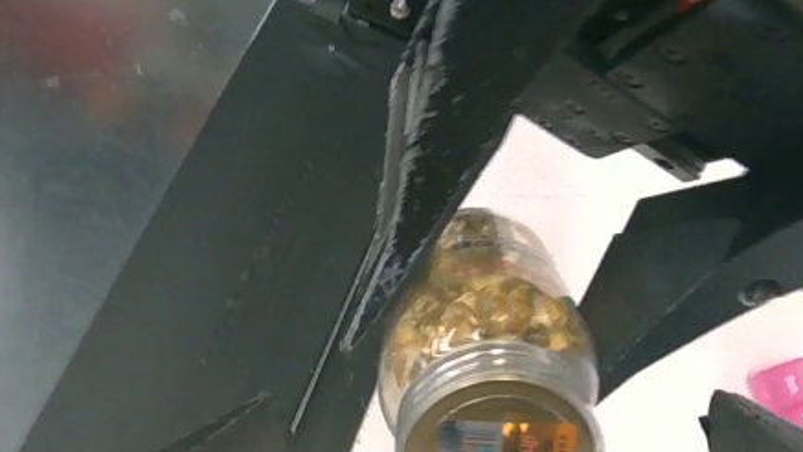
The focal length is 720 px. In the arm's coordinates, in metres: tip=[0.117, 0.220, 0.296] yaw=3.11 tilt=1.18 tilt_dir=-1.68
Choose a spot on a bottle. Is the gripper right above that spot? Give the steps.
Bottle: pixel (487, 366)
Where the gripper would land: (497, 415)
Offset right in the picture ≈ -0.004 m
Offset up in the picture ≈ 0.006 m
Picture right, in the arm's axes = (cos(yaw), sin(yaw)) = (cos(3.11), sin(3.11)) = (-1.000, 0.032)
Picture up, in the arm's axes = (-sin(yaw), cos(yaw)) = (-0.032, -1.000)
Move = offset right × picture right + offset up × picture up = -0.004 × (-1.000, 0.032) + 0.006 × (-0.032, -1.000) = (0.004, -0.006) m
New position = tip + move = (0.117, 0.220) + (0.004, -0.006) = (0.121, 0.214) m
Length of the move = √(0.004² + (-0.006)²) = 0.007 m
Lined up (within 0.02 m)? 0.007 < 0.02, so yes
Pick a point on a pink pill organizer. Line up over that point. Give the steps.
Pink pill organizer: pixel (789, 390)
Where the gripper would land: (497, 415)
Offset right in the picture ≈ 0.234 m
Offset up in the picture ≈ 0.070 m
Picture right, in the arm's axes = (cos(yaw), sin(yaw)) = (cos(3.11), sin(3.11)) = (-1.000, 0.032)
Picture up, in the arm's axes = (-sin(yaw), cos(yaw)) = (-0.032, -1.000)
Move = offset right × picture right + offset up × picture up = 0.234 × (-1.000, 0.032) + 0.070 × (-0.032, -1.000) = (-0.236, -0.063) m
New position = tip + move = (0.117, 0.220) + (-0.236, -0.063) = (-0.119, 0.157) m
Length of the move = √((-0.236)² + (-0.063)²) = 0.244 m
Already lined up (within 0.02 m)? 0.244 ≥ 0.02, so no
